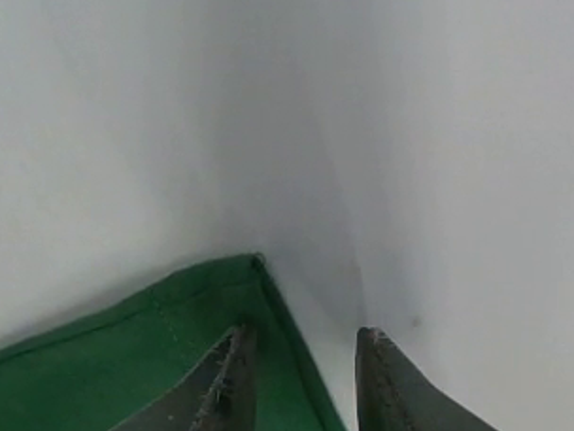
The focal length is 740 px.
Prompt: If I drew a straight line from pixel column 123, row 212 to pixel column 138, row 301, how long would it be? Answer in m.
Response: 0.019 meters

Prompt: I need the actual distance from pixel column 425, row 14 to pixel column 116, row 346, not the on-screen one. Answer in m.
Response: 0.091 meters

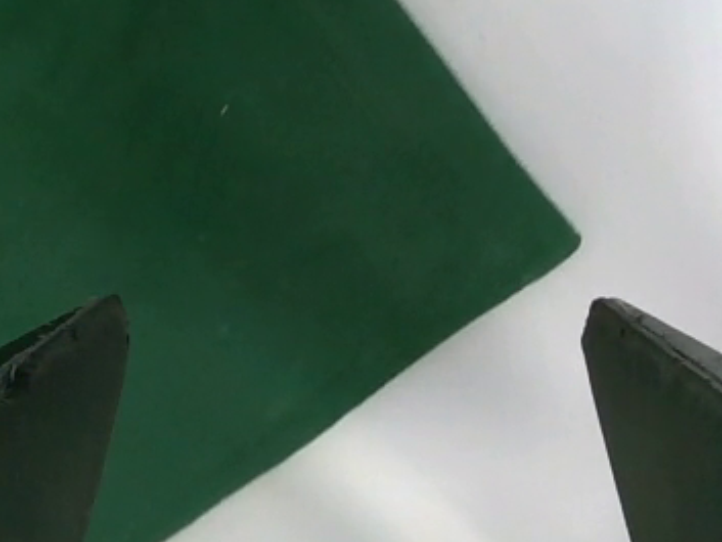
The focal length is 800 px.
Prompt: If I drew a straight line from pixel column 72, row 414 to pixel column 551, row 99, how long would it be? Answer in m.
Response: 0.141 meters

Prompt: I need the actual distance from pixel column 140, row 375 to pixel column 54, row 211, not the on-screen one. Answer in m.
Response: 0.052 meters

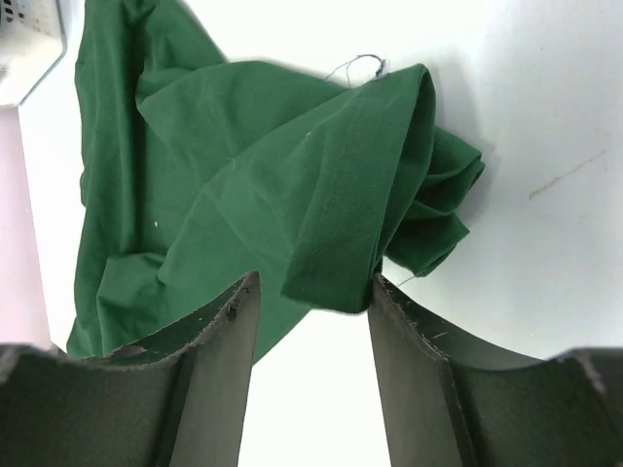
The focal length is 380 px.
Prompt: If I drew a straight line from pixel column 428, row 410 to pixel column 575, row 343, how long would it be? Answer in m.
Response: 0.137 meters

Prompt: I need the actual distance from pixel column 448, row 356 to pixel column 374, row 330, not the on-screen one. Answer in m.
Response: 0.065 meters

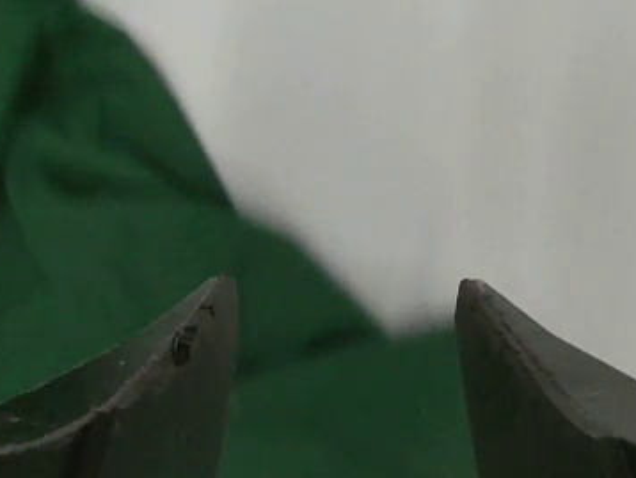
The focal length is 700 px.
Prompt: If I drew a straight line from pixel column 375, row 162 to pixel column 398, row 18, how long would it be? Answer in m.
Response: 0.079 meters

Prompt: I need the actual distance from pixel column 507, row 70 to pixel column 572, row 6, not the on-screen one. Answer in m.
Response: 0.048 meters

